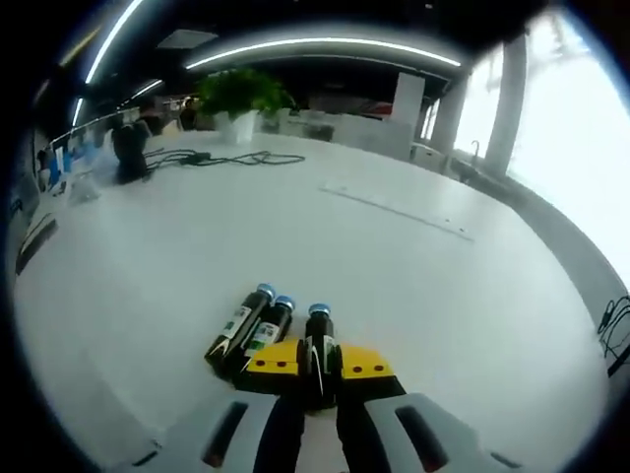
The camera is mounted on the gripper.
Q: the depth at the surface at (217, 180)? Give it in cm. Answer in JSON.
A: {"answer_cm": 33.9}
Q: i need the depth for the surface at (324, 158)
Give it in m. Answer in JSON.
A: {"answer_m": 0.572}
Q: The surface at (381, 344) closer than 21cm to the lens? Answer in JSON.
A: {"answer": true}
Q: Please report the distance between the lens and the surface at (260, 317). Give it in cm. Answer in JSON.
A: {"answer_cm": 12.2}
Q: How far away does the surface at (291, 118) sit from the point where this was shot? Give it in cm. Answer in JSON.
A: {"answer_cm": 353.8}
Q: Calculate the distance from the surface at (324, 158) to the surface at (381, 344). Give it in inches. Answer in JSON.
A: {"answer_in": 21.4}
